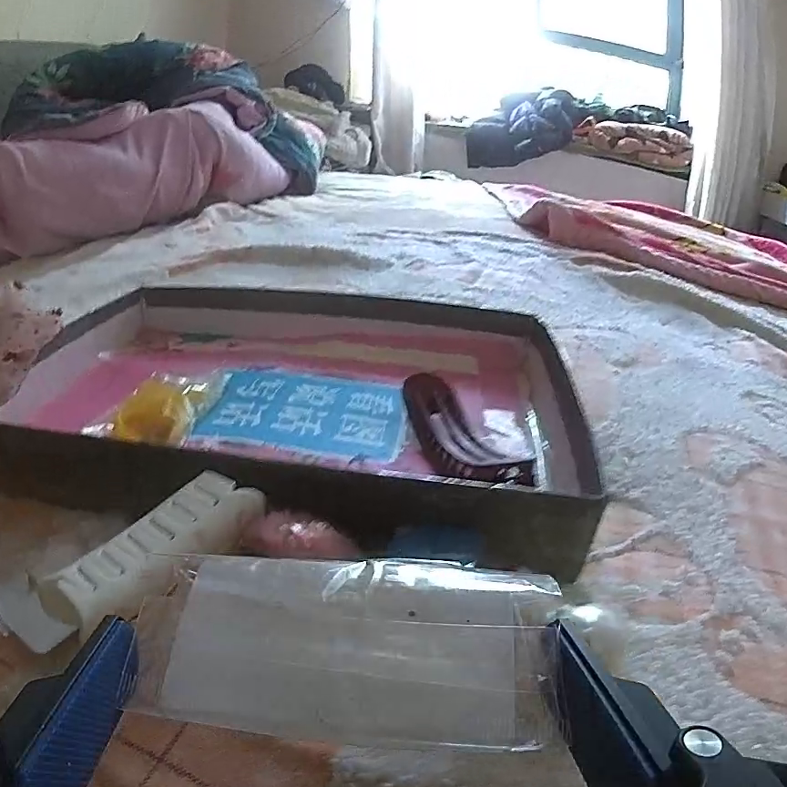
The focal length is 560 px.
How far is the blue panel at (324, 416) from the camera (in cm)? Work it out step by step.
Physical size ≈ 10.7 cm
Endpoints: (212, 402), (405, 427)
Size in the image = √((405 - 212)² + (427 - 402)²) = 195 px
Distance from the camera = focal length · physical size / size in the image = 560 · 10.7 / 195 = 30.7 cm
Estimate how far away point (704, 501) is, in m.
0.240
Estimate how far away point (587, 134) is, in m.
2.212
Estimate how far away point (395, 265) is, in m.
0.590
